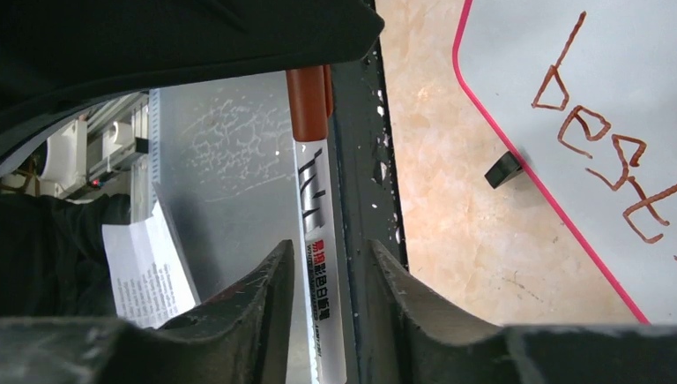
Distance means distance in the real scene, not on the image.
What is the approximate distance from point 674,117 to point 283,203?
0.37 meters

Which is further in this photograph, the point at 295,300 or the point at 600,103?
the point at 295,300

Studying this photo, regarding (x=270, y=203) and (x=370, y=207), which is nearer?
(x=370, y=207)

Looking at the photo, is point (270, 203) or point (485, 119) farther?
point (270, 203)

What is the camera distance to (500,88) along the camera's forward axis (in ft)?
0.85

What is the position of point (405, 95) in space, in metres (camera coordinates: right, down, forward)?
(0.065, -0.093, 0.369)

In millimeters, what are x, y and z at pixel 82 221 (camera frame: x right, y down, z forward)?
(-602, 69, 892)

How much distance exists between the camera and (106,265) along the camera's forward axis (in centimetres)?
84.4

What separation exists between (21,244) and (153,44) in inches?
40.78

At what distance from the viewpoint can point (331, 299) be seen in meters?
0.13

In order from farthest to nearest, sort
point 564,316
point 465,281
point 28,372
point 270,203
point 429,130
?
point 270,203, point 429,130, point 465,281, point 564,316, point 28,372

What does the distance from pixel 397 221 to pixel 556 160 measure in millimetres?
157

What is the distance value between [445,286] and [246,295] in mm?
269

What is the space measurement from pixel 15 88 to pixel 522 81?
24.5 centimetres

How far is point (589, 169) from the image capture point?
21.3 cm

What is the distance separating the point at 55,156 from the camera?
0.84 metres

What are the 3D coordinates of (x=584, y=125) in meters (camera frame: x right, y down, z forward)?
(0.133, -0.036, 0.204)

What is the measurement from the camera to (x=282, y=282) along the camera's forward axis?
10.1 centimetres

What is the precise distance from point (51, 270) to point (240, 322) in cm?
101.5

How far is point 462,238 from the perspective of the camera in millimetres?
320

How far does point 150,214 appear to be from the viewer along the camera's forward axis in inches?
27.04

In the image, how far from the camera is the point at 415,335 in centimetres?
6.1

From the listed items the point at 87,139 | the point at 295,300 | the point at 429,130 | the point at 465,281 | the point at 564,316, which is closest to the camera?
the point at 564,316
